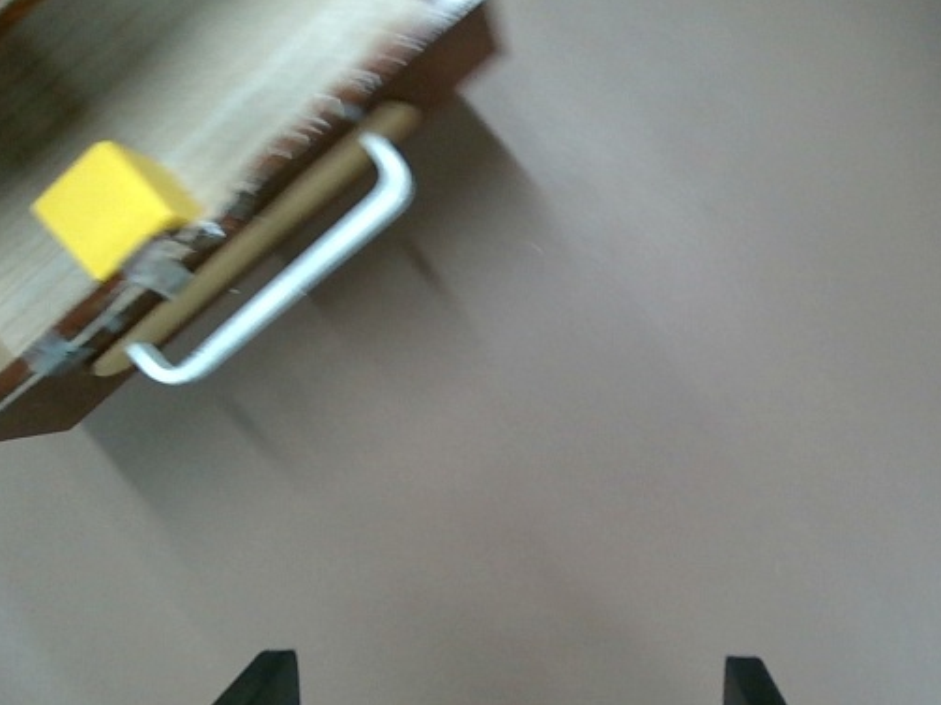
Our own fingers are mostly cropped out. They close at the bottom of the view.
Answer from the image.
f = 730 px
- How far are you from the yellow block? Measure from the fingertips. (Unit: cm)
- 30.5 cm
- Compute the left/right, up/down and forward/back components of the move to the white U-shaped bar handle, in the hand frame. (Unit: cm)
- left: 7.3 cm, up: 13.8 cm and forward: 20.1 cm
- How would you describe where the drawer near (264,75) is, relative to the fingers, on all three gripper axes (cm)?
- left: 14.5 cm, up: 20.9 cm and forward: 24.0 cm
